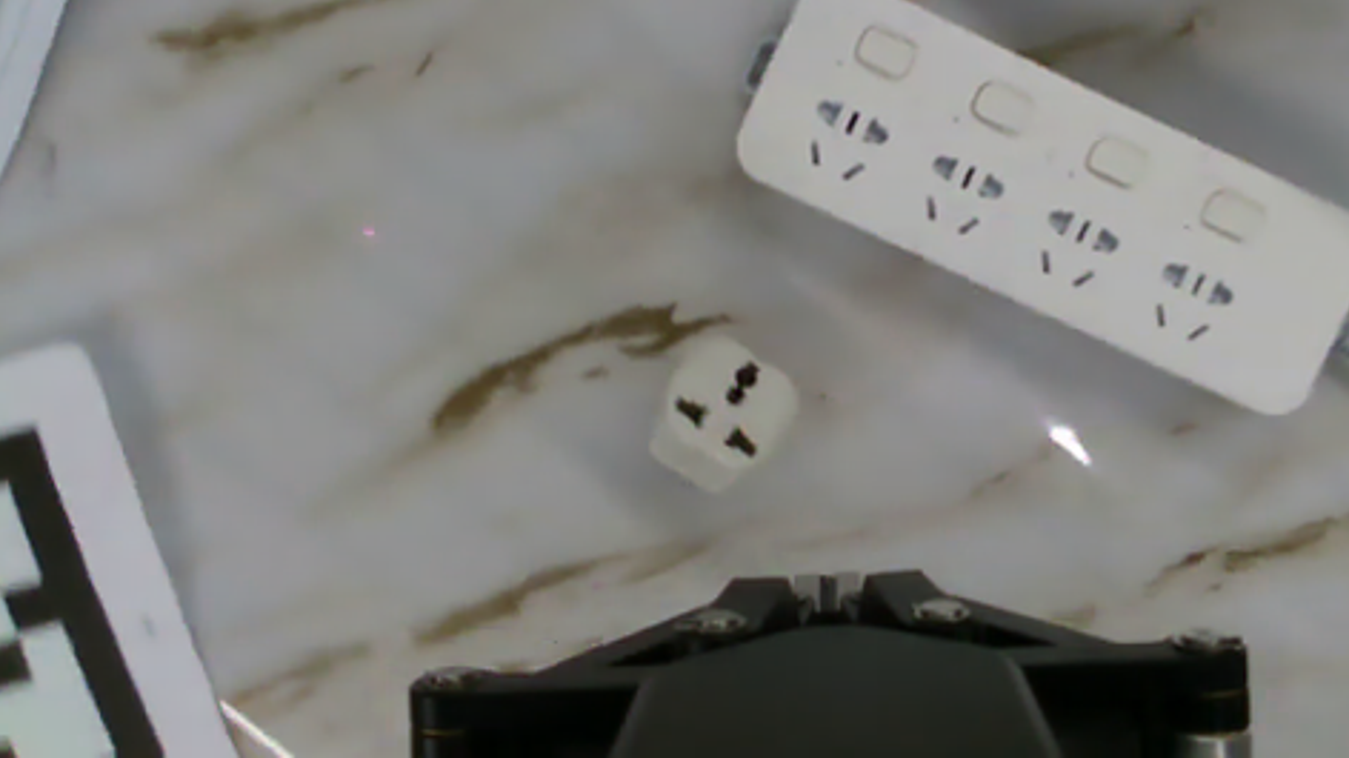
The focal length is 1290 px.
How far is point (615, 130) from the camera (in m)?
0.450
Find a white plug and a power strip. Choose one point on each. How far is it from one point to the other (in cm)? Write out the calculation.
White plug: at (733, 399), depth: about 43.6 cm
Power strip: at (918, 130), depth: about 42.6 cm
Gap across the image: about 10.9 cm
Depth gap = 43.6 - 42.6 = 1.0 cm
Distance = sqrt(gap across the image^2 + depth gap^2) = sqrt(10.9^2 + 1.0^2) = 10.9 cm
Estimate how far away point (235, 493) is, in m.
0.453
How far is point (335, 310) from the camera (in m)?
0.450
